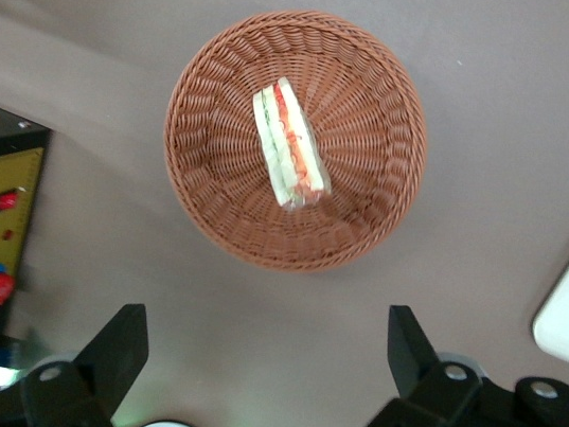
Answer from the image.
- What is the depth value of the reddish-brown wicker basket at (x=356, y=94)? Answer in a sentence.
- From the lens, the reddish-brown wicker basket at (x=356, y=94) is about 48.0 cm away.
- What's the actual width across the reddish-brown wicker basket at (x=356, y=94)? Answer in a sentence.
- The width of the reddish-brown wicker basket at (x=356, y=94) is 28.8 cm.
